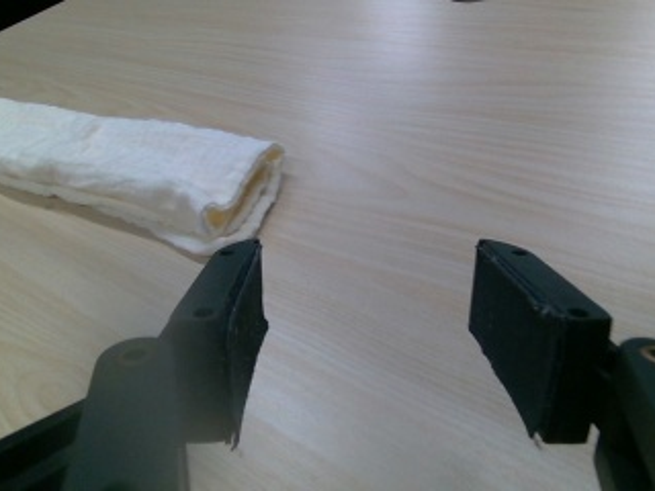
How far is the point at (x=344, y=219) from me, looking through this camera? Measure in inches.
Roughly 9 in.
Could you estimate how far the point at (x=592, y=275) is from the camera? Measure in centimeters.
Roughly 18 cm.
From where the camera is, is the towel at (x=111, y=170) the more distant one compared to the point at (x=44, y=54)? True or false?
False.
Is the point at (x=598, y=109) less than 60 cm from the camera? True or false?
True.
